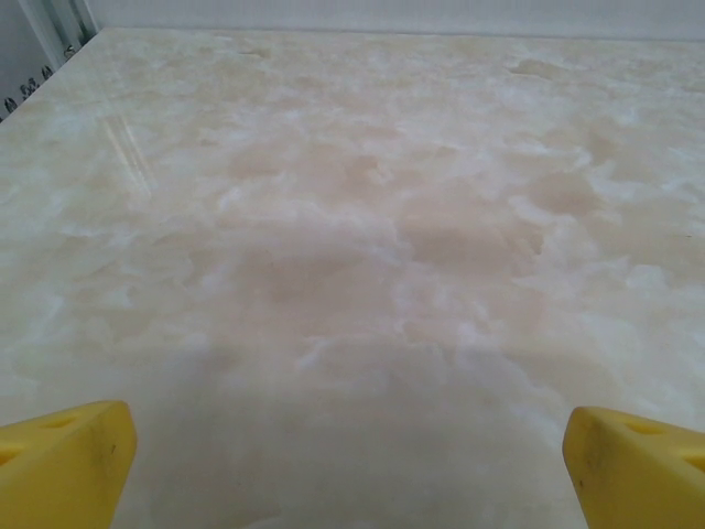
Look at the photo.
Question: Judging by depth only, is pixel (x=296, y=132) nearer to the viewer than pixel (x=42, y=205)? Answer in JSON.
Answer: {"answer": false}

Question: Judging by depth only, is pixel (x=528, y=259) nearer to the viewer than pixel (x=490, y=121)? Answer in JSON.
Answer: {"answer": true}

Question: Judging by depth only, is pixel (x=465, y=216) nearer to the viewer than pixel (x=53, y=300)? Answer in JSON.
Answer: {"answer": false}

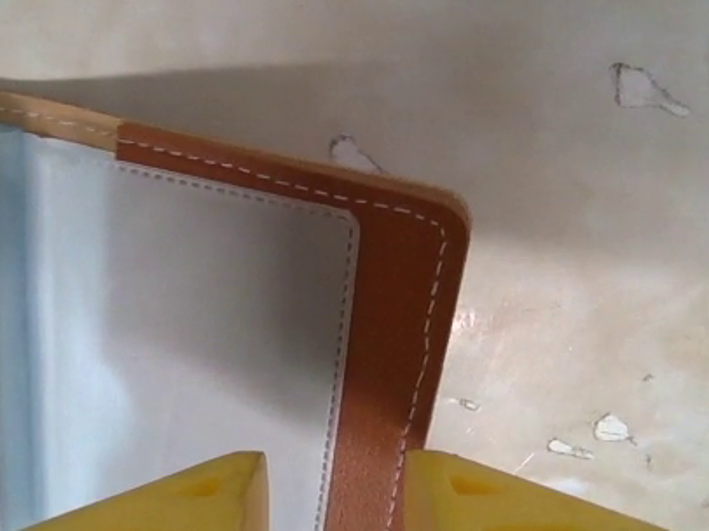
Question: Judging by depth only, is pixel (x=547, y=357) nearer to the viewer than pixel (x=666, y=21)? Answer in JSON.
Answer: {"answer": false}

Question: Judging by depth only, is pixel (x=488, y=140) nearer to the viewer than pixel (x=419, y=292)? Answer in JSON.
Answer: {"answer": false}

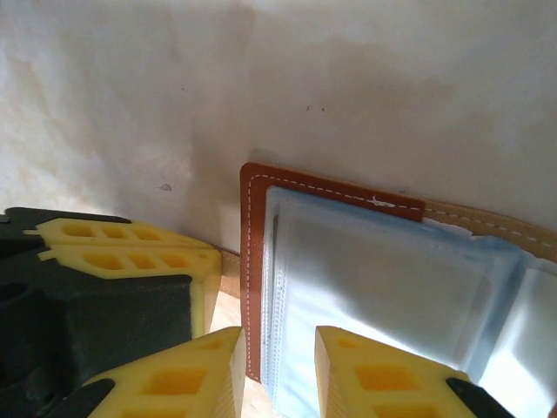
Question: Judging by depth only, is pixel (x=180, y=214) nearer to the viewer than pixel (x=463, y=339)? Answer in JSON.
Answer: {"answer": false}

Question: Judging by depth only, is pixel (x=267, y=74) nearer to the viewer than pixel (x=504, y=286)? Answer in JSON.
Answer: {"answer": false}

